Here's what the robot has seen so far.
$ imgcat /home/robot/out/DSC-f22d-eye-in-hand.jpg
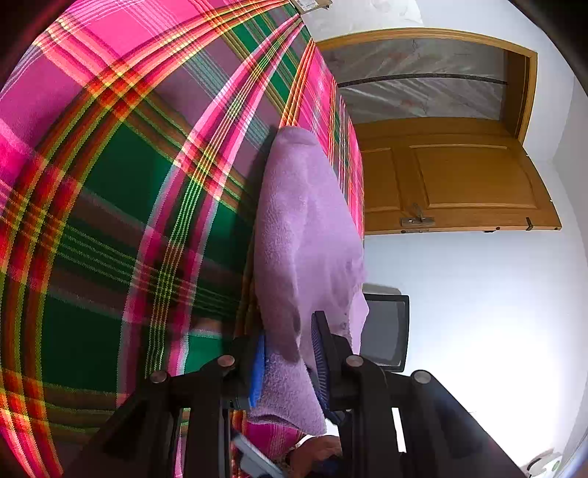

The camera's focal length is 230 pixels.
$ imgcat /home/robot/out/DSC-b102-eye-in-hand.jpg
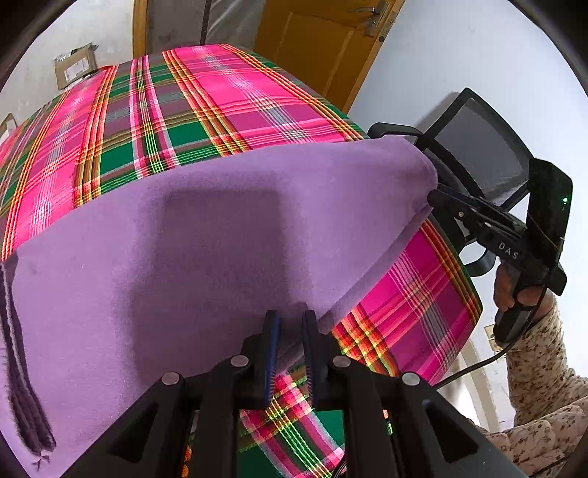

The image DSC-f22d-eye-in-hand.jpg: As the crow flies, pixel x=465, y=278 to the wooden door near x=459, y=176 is 0.598 metres.
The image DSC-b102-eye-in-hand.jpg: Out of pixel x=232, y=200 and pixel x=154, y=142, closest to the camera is pixel x=232, y=200.
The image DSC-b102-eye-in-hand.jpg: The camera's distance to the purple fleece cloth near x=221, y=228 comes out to 0.131 metres.
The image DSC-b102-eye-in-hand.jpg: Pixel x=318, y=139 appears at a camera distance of 0.223 metres.
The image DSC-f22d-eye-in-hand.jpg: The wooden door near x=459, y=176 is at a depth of 0.996 metres.
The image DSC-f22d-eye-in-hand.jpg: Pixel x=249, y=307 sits 0.154 metres from the camera.
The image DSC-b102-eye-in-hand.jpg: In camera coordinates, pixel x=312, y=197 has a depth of 0.163 metres.
